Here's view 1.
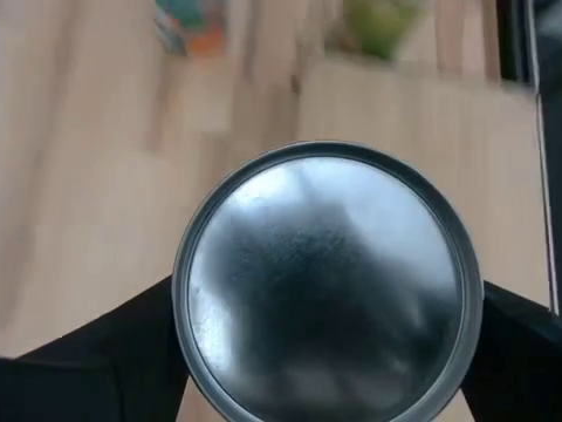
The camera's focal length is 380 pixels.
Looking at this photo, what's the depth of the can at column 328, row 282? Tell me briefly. 8.4 centimetres, roughly.
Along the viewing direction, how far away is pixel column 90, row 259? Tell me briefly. Looks like 27.7 centimetres.
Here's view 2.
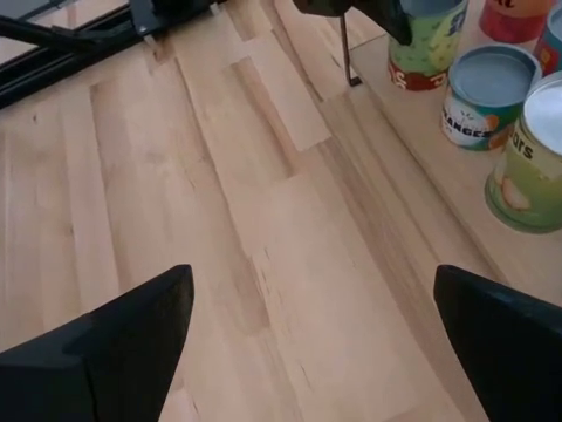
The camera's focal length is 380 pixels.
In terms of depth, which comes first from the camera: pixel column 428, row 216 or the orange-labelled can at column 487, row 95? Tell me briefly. That's the orange-labelled can at column 487, row 95.
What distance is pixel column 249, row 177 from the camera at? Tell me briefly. Somewhere near 42.7 centimetres.
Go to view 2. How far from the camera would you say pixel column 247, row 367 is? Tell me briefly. Close to 33.8 centimetres.
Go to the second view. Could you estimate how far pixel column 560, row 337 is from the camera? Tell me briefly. 6.5 centimetres, roughly.
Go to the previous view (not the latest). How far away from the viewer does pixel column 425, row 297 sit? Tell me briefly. Approximately 8.4 centimetres.
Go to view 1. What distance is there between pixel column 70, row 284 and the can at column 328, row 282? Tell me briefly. Approximately 25.0 centimetres.
